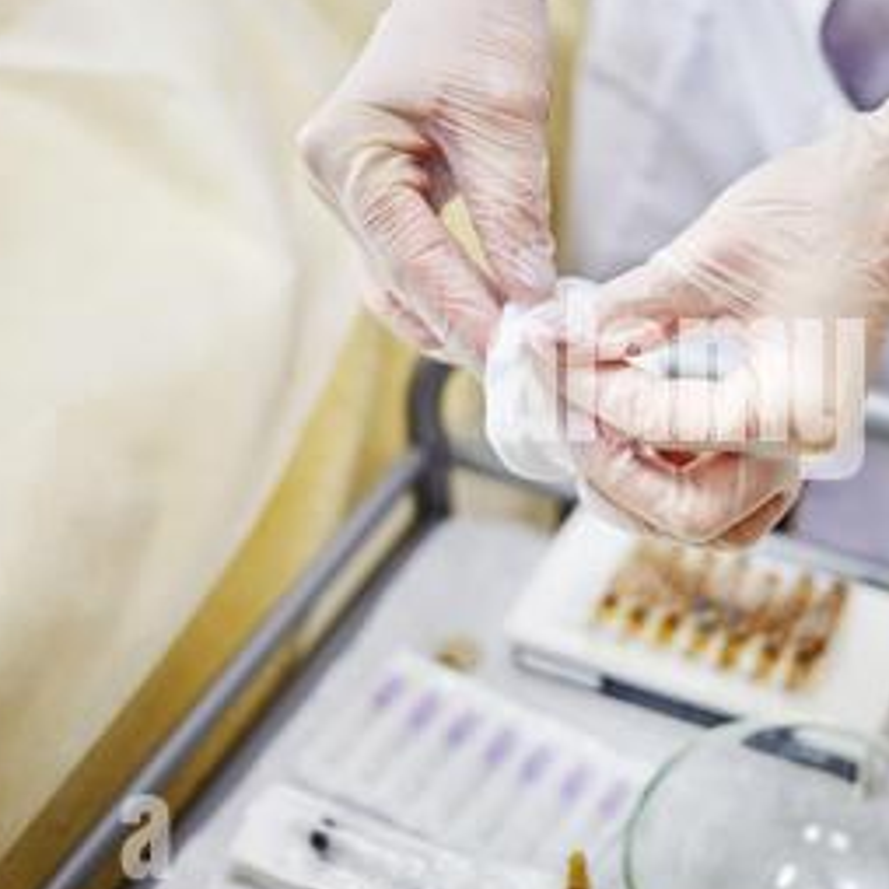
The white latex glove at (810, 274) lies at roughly 76.8 cm from the camera.
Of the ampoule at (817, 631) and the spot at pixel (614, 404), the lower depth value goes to the spot at pixel (614, 404).
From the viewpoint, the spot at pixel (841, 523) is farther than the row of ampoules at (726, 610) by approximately 15.9 cm.
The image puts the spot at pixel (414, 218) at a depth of 77.3 cm.
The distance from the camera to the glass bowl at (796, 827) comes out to 92.8 cm.
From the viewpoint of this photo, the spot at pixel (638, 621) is 97.8 cm away.
